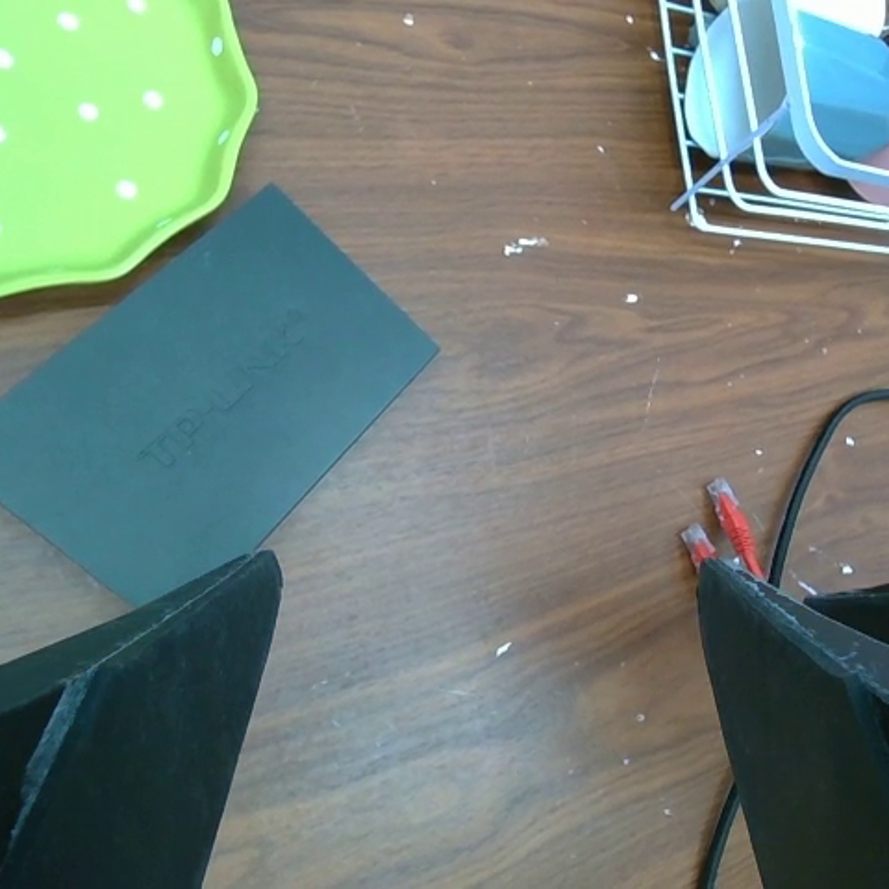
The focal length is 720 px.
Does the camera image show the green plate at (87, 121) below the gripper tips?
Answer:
No.
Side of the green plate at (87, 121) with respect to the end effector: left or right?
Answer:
Easy: left.
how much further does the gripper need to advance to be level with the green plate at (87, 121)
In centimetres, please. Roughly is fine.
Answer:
Around 21 cm to go.
